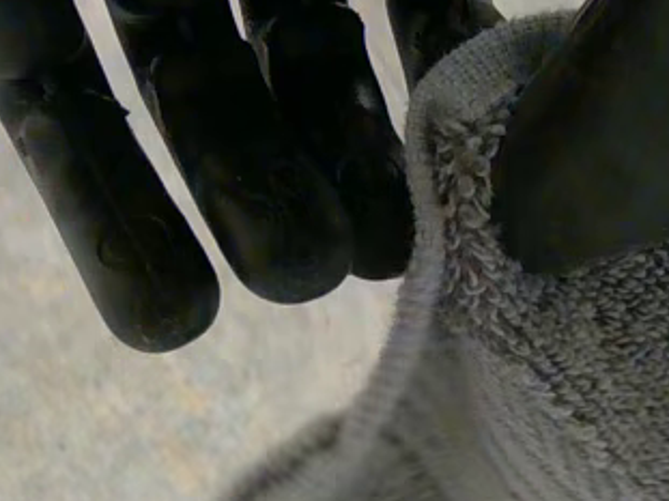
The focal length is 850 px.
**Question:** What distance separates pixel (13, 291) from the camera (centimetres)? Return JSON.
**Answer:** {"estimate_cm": 62.1}

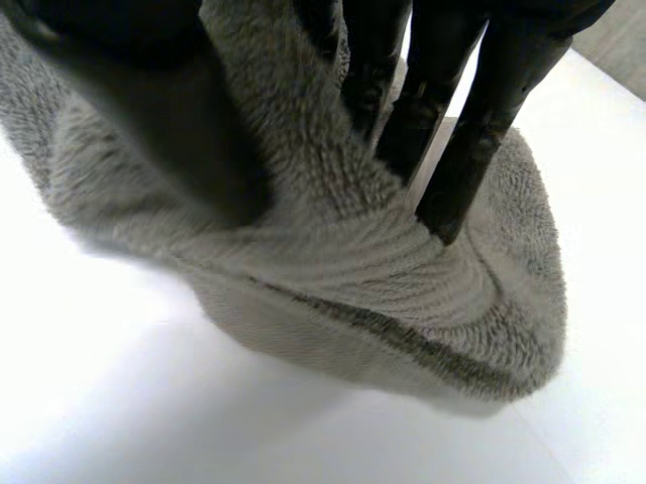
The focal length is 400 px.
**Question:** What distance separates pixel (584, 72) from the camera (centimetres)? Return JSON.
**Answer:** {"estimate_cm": 51.5}

